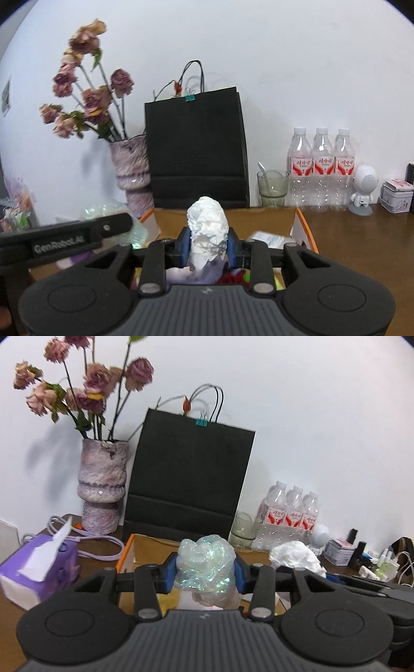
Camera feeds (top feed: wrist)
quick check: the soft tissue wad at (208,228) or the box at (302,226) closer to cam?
The soft tissue wad
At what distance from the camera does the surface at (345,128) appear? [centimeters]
41.1 cm
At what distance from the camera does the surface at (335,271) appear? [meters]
0.056 m
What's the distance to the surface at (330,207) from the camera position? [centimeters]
46.5 cm
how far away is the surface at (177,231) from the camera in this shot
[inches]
17.4 in
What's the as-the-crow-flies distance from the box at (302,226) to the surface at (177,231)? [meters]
0.277 m
